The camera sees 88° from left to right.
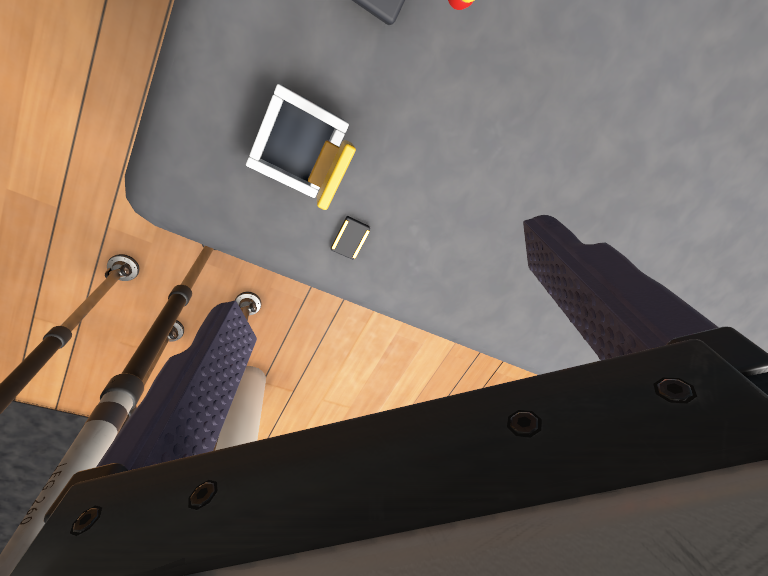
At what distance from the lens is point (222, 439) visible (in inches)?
51.98

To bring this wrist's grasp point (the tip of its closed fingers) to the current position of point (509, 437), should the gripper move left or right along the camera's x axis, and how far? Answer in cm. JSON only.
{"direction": "right", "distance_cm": 1.9}

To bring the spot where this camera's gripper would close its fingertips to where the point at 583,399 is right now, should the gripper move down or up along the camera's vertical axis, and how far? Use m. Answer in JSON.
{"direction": "down", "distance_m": 0.018}

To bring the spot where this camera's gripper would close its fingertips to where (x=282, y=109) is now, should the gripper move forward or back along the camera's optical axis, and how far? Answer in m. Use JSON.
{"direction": "forward", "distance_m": 0.324}

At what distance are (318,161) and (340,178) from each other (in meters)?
0.050

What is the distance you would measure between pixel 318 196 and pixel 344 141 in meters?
0.064

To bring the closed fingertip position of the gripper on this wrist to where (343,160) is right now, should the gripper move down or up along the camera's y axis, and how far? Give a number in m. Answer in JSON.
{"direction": "up", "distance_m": 0.127}

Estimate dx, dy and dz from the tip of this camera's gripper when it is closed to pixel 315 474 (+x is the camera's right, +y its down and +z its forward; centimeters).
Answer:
(-0.9, 3.0, -9.3)

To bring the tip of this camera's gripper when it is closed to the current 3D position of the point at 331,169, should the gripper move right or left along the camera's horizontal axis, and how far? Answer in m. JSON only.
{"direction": "left", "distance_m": 0.054}

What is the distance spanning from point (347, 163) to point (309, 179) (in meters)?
0.065

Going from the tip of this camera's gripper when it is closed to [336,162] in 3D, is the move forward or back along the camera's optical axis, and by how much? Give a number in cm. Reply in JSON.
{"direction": "forward", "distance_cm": 25.3}

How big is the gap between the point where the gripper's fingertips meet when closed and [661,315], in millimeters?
92

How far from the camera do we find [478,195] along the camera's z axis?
59.2cm

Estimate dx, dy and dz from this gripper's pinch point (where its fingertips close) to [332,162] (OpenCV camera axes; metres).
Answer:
(-0.056, -0.139, 0.291)

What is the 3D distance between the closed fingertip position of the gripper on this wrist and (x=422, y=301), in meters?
0.512

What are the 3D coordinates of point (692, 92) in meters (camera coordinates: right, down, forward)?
(0.447, -0.283, 0.575)

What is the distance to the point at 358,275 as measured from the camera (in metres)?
0.618

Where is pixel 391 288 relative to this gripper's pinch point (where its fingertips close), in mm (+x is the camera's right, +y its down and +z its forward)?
(13, 3, 486)

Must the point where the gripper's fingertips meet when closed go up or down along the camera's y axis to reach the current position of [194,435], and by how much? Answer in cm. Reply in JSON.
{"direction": "down", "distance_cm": 4.3}

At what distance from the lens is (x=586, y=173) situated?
605 millimetres
